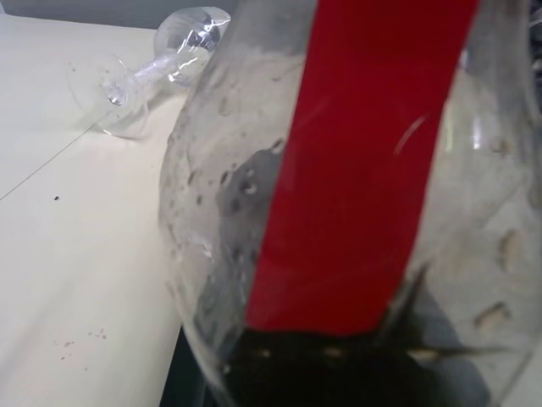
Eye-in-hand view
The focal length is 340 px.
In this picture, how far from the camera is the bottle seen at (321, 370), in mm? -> 57 mm
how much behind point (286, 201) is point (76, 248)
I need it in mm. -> 111 mm
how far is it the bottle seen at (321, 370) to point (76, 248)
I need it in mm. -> 160 mm
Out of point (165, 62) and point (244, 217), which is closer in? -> point (244, 217)
